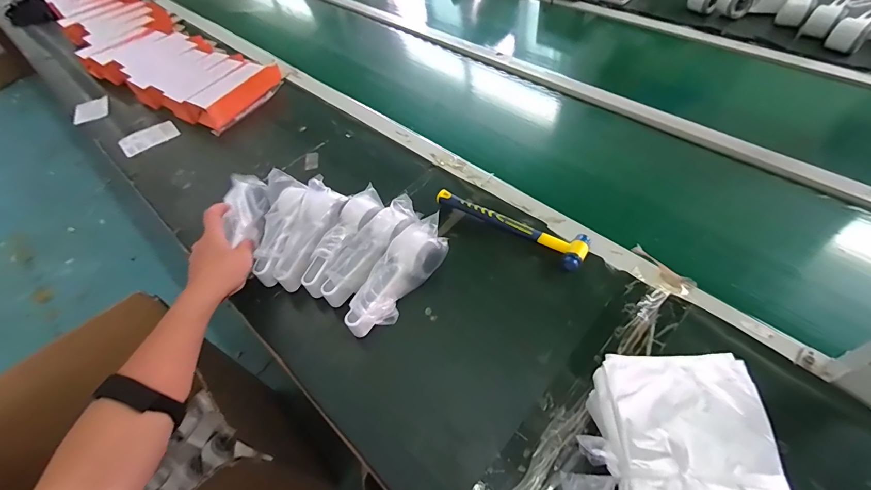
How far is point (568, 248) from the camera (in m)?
0.586
